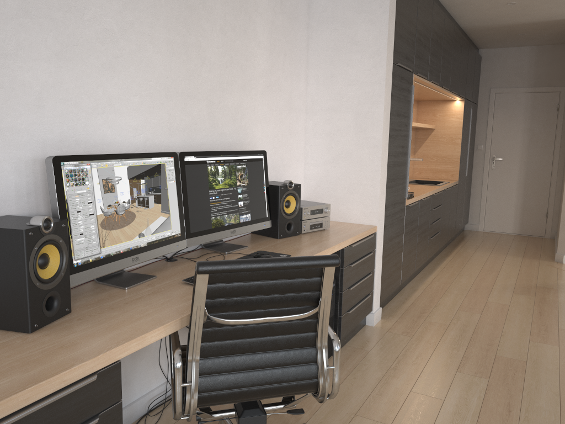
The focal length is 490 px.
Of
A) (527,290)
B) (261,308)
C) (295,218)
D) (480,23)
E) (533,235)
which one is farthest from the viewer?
(533,235)

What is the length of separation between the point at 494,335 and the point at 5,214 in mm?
3171

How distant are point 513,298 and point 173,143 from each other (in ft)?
11.1

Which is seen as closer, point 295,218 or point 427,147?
point 295,218

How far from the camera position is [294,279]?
1.61 meters

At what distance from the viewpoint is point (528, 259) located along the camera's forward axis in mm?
5780

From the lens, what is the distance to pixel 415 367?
9.74ft

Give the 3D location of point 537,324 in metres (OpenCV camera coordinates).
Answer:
(1.93, 0.85, 3.70)

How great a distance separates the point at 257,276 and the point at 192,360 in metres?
0.36

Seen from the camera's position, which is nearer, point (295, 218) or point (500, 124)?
point (295, 218)

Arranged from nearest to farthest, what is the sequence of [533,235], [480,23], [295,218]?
[295,218], [480,23], [533,235]

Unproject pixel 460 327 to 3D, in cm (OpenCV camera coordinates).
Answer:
(131, 85, 362)

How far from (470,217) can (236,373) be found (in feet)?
21.8

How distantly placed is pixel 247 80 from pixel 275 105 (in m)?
0.37

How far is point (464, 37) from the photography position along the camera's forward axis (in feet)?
19.1

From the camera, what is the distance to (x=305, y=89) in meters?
3.63

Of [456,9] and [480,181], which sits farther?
[480,181]

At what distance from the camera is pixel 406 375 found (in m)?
2.86

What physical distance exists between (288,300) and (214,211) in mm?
1017

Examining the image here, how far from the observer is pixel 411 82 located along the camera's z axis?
3945 millimetres

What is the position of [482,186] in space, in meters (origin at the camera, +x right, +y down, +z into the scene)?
(3.03, -0.38, 7.40)

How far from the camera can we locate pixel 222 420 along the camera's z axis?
2.18 meters

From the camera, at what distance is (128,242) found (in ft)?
6.56
